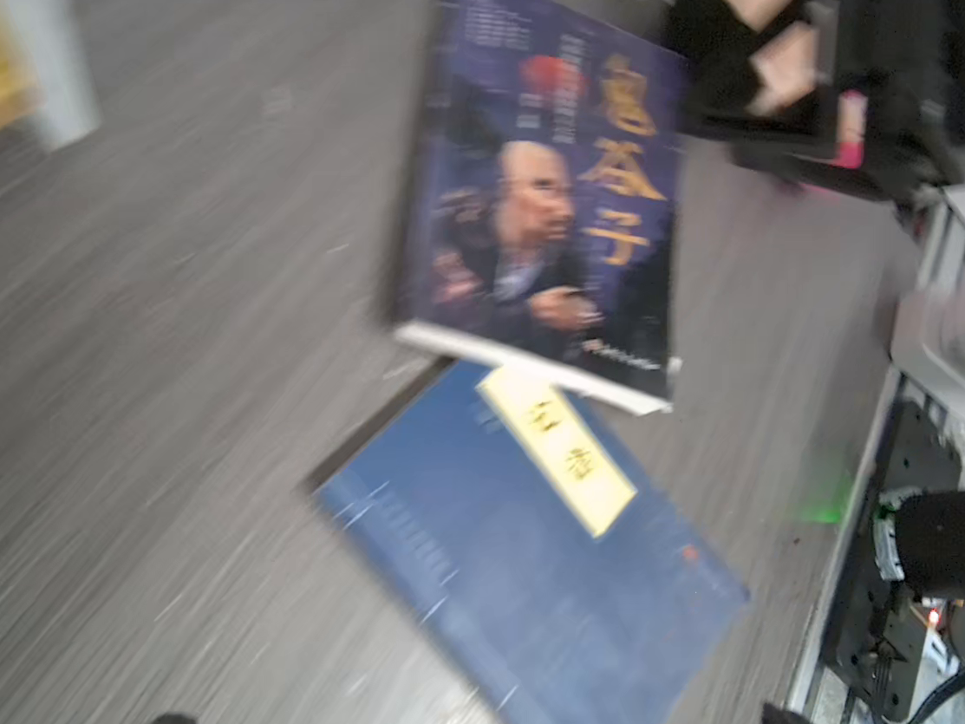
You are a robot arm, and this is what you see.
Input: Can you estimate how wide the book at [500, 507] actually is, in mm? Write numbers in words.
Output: one hundred eighty-four millimetres
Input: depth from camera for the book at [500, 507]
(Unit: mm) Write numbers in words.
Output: two hundred sixty-five millimetres
